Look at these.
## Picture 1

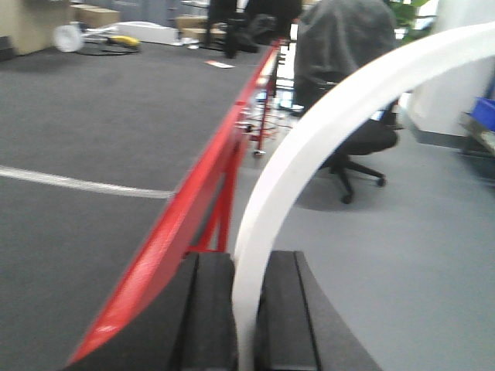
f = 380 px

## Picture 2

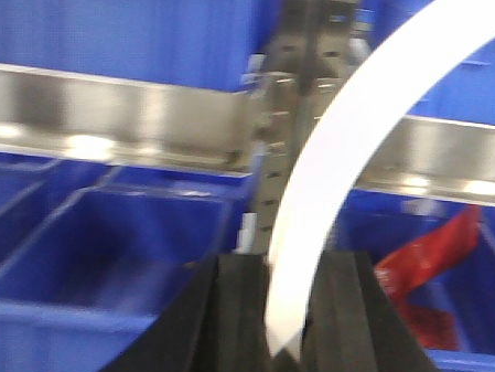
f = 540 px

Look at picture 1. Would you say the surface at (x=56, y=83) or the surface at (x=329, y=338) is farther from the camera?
surface at (x=56, y=83)

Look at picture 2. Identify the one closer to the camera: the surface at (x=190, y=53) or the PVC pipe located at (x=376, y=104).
PVC pipe located at (x=376, y=104)

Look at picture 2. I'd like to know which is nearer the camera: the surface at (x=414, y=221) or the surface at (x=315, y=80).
surface at (x=315, y=80)

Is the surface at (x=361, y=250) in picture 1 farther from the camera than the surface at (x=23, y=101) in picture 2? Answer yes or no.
Yes.

